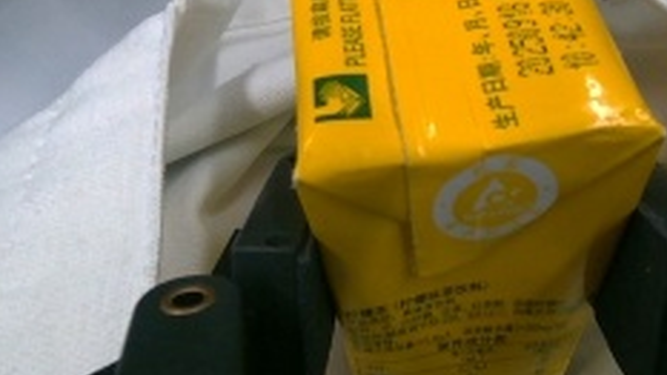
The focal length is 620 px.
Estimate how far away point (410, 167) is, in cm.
6.6
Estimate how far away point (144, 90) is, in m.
0.114
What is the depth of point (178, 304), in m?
0.066
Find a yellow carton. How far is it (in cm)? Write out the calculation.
Pixel: (482, 130)
Opposite edges: (300, 171), (658, 129)
Size in the image = sqrt((658 - 300)^2 + (171 - 129)^2) = 360 px
Actual size: about 3.9 cm
Depth = focal length * actual size / size in the image = 620 * 3.9 / 360 = 6.7 cm
